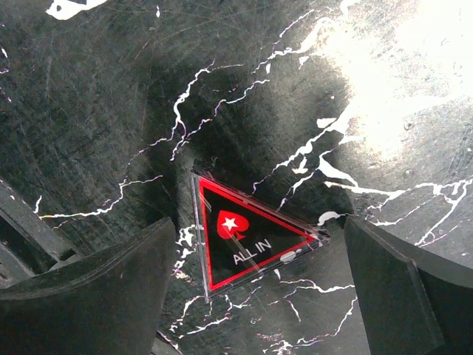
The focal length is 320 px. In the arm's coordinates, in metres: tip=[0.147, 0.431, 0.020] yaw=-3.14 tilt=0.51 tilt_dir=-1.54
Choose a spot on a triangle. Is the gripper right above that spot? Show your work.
Triangle: at (254, 239)
Going straight down, the gripper lands at: (261, 221)
Error right in the image: about -0.003 m
Error up in the image: about -0.009 m
Image right, in the arm's axes = (cos(yaw), sin(yaw)) = (cos(-3.14), sin(-3.14)) = (-1.000, -0.002)
Image up, in the arm's axes = (-sin(yaw), cos(yaw)) = (0.002, -1.000)
Move = error right * image right + error up * image up = -0.003 * (-1.000, -0.002) + (-0.009) * (0.002, -1.000) = (0.003, 0.009) m
Target = tip + move = (0.147, 0.431) + (0.003, 0.009) = (0.150, 0.440) m
Distance to move = sqrt(0.003^2 + 0.009^2) = 0.009 m
Lined up (within 0.02 m)? 0.009 < 0.02, so yes
